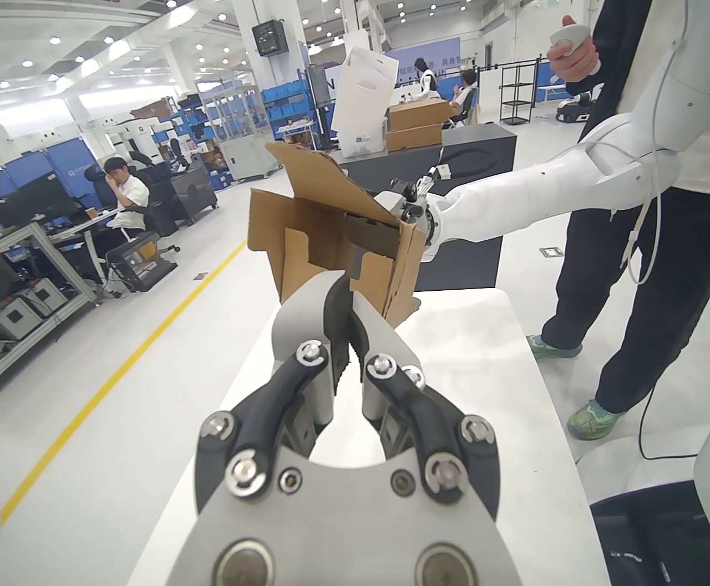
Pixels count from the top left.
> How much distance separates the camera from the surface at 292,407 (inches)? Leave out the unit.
3.0
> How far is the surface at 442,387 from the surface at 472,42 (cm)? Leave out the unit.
773.1
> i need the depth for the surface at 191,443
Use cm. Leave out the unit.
117.5
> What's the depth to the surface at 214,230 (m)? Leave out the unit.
3.517
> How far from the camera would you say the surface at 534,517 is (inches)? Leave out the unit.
11.9
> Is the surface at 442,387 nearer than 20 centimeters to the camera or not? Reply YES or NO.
NO.
